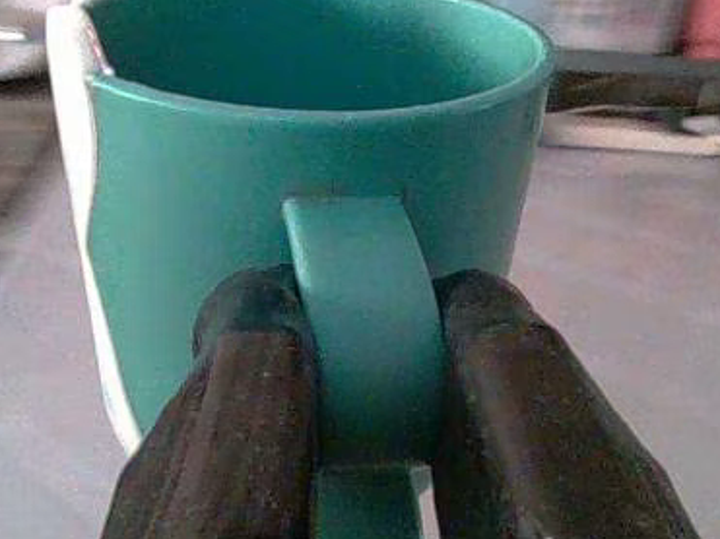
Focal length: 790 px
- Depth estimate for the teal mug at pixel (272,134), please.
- approx. 0.092 m
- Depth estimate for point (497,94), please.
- approx. 0.106 m
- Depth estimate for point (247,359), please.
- approx. 0.072 m
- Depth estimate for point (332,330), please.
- approx. 0.082 m
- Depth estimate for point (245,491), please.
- approx. 0.061 m
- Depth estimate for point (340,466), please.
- approx. 0.082 m
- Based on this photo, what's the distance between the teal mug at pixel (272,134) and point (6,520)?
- approx. 0.198 m
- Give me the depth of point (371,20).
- approx. 0.168 m
